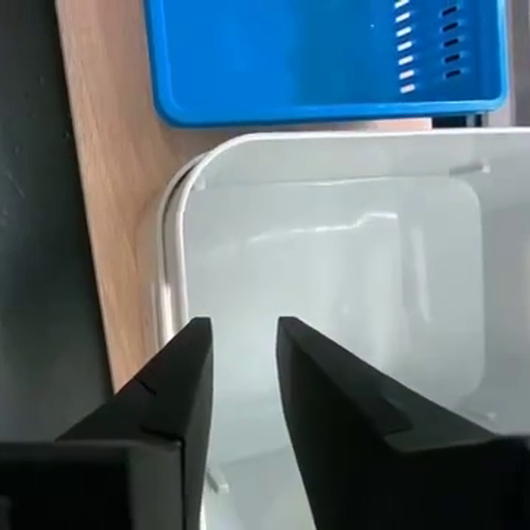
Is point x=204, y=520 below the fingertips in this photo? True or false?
True
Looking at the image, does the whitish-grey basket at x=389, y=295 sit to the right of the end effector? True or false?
True
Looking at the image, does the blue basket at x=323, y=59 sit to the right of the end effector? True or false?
True
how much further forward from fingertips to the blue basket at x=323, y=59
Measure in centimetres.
18.6
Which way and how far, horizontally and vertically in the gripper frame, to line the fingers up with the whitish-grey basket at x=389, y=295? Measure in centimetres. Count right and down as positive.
(9.2, 5.9)
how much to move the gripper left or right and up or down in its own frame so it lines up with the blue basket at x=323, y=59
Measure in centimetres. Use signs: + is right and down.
(5.0, -6.8)
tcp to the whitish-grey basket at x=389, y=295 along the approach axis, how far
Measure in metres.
0.158
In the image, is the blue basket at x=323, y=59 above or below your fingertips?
Above
